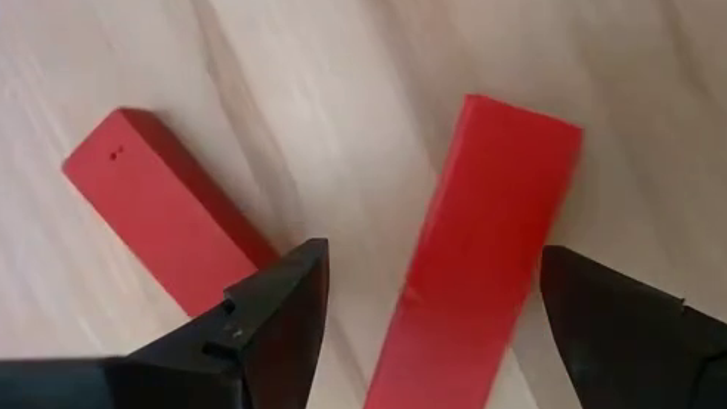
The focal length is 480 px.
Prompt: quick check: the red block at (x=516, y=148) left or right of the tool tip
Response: right

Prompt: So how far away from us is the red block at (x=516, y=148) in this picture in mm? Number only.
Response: 116

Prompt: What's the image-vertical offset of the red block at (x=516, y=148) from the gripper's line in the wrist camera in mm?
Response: 24 up

